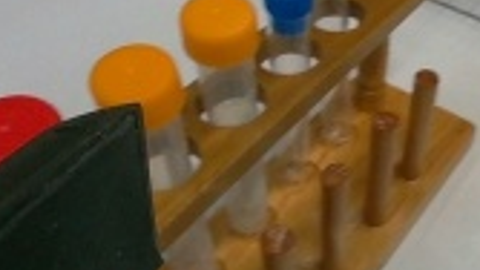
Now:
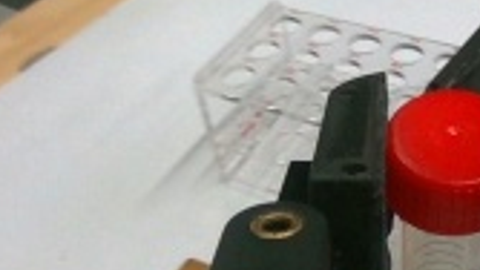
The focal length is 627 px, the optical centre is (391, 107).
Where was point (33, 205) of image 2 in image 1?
out of view
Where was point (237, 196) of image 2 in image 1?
out of view
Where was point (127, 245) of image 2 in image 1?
hidden
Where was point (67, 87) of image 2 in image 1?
out of view
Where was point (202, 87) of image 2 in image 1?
out of view
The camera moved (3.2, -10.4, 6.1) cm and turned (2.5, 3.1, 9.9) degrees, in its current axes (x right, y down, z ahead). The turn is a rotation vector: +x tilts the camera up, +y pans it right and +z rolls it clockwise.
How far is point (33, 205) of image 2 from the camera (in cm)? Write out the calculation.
Match in image 1: out of view, so can't triangulate
Estimated depth ≈ 34.4 cm
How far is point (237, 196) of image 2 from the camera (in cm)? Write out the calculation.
Match in image 1: out of view, so can't triangulate
Estimated depth ≈ 34.7 cm
